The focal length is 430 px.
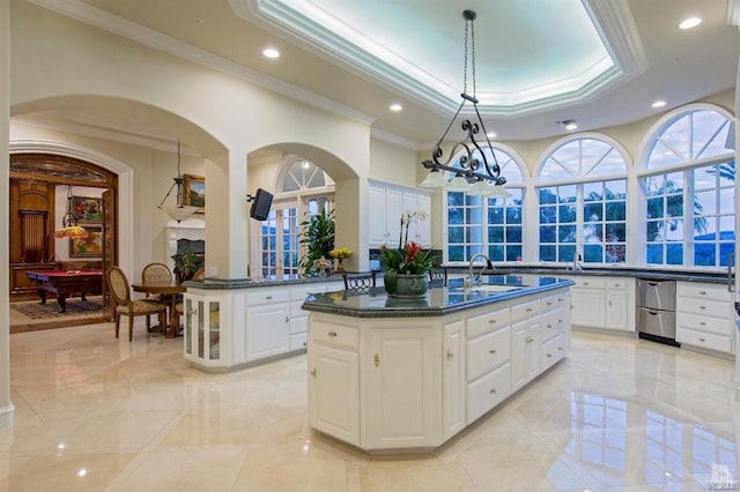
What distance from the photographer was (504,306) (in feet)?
11.0

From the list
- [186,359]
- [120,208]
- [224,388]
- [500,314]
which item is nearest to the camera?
[500,314]

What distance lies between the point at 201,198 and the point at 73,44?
183 inches

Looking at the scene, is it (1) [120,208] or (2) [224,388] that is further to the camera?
(1) [120,208]

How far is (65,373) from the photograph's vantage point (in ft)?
13.9

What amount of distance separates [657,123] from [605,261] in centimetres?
214

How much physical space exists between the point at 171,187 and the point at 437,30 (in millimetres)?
5342

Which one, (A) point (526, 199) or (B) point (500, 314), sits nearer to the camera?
(B) point (500, 314)

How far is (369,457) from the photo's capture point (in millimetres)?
2584

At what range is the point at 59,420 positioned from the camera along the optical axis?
3.11 m

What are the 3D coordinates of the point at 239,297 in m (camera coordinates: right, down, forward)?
(-1.31, 0.52, 4.32)

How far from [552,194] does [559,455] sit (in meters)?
5.49

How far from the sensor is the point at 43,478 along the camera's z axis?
92.4 inches

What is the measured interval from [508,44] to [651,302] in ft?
12.6

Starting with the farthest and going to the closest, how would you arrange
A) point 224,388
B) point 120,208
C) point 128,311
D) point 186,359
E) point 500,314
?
1. point 120,208
2. point 128,311
3. point 186,359
4. point 224,388
5. point 500,314

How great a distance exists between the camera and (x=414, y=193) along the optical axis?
7.26m

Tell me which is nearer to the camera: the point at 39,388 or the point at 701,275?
the point at 39,388

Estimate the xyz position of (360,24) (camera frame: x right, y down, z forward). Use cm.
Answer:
(-10, -216, 419)

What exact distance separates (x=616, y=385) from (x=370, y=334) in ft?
9.05

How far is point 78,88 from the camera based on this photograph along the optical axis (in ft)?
11.0

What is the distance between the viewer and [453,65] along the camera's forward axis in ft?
16.6

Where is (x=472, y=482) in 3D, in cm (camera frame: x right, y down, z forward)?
(55, 128, 232)

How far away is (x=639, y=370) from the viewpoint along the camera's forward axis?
4414 millimetres
